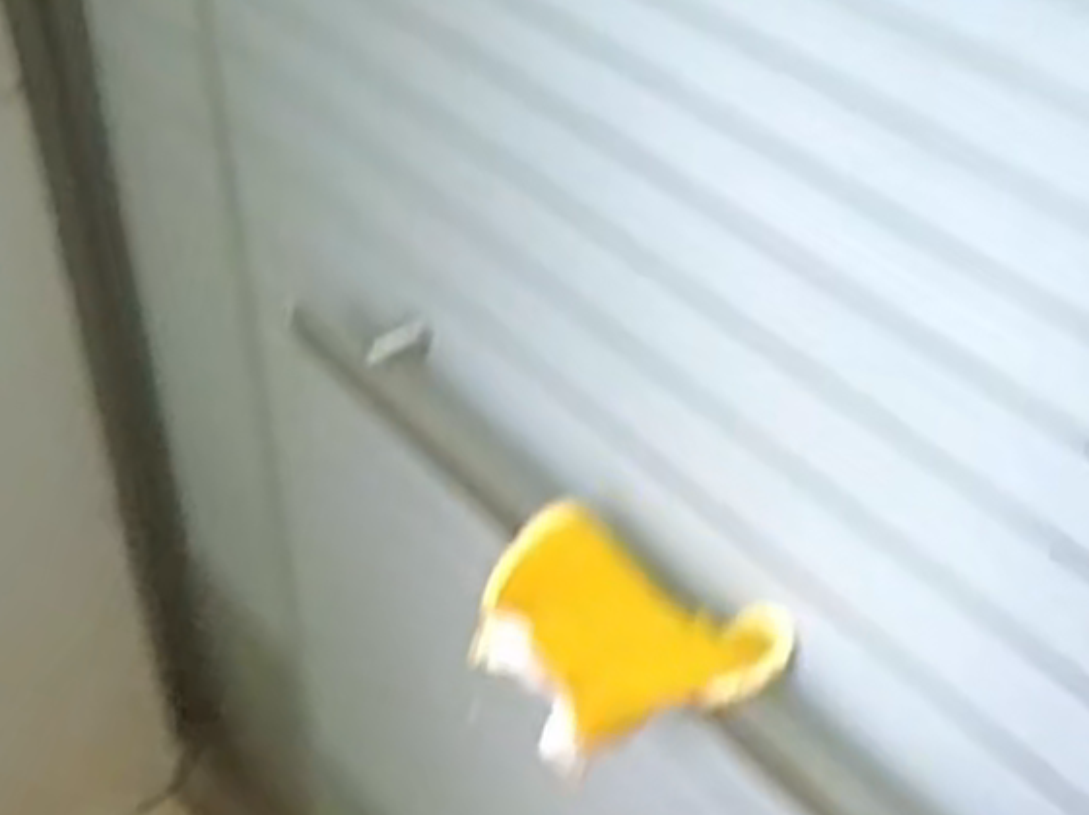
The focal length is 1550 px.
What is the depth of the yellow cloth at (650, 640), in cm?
66.5
